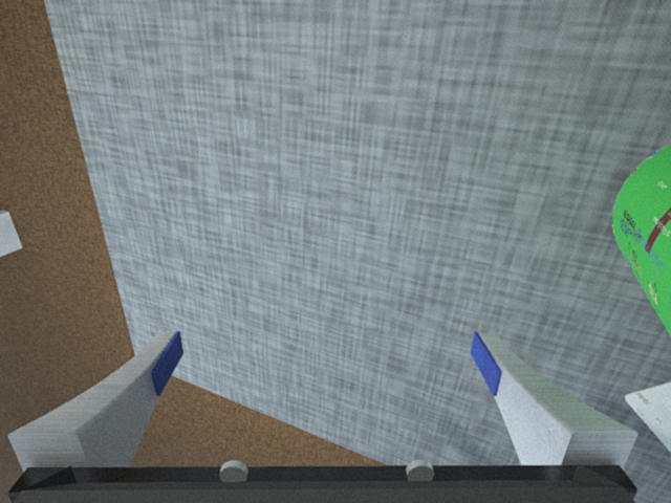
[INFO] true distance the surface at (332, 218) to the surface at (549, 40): 5.7 in
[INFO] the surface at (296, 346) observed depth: 12.3 in
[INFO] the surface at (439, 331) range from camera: 9.9 in
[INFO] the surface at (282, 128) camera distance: 9.2 in
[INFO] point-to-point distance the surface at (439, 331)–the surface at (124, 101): 10.8 in
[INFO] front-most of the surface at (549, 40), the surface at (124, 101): The surface at (549, 40)
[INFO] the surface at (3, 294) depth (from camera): 72.3 in
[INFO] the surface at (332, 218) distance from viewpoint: 9.7 in
